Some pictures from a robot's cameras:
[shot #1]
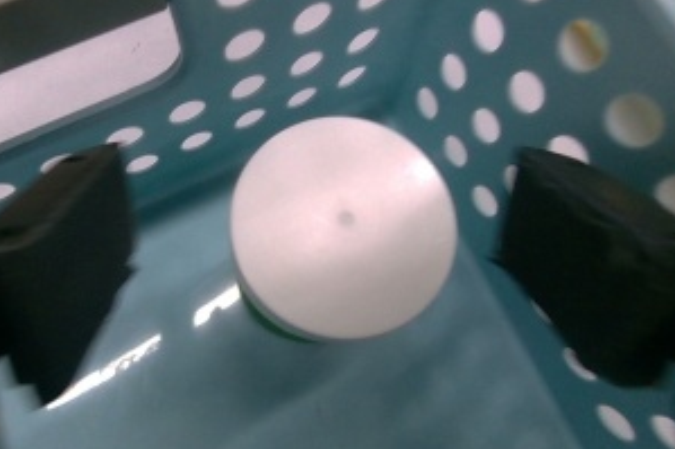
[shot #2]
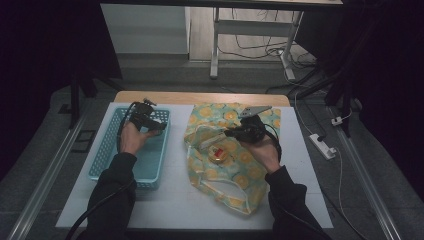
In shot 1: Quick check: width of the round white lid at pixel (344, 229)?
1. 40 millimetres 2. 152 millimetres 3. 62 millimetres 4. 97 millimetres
1.
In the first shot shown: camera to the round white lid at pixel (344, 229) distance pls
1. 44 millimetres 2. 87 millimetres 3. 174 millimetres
2.
